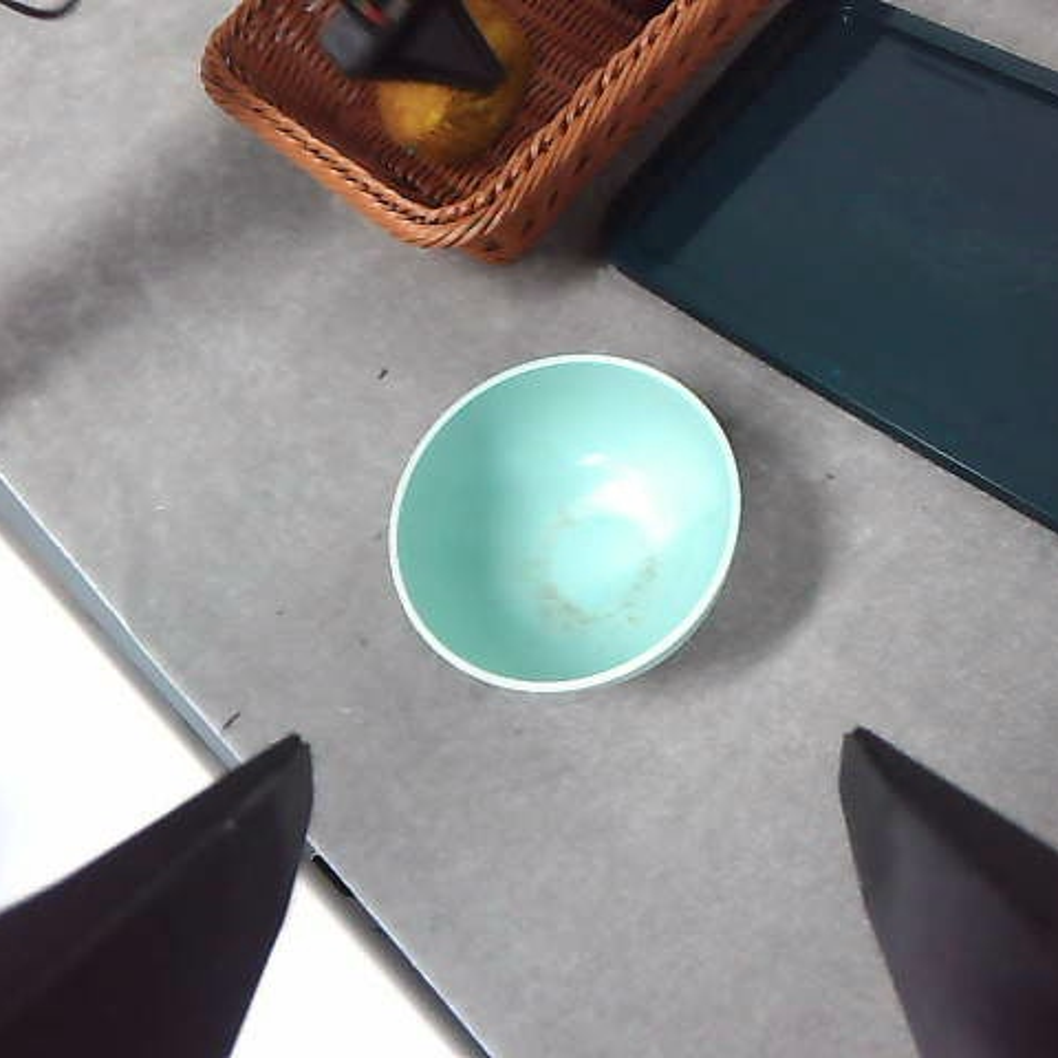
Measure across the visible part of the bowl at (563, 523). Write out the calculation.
Actual size ~ 12.0 cm
Edge pixels: (389, 524), (739, 524)
Size in pixels = 739 - 389 = 350 px
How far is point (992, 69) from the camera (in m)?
0.404
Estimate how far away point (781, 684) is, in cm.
34.3
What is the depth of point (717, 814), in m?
0.332
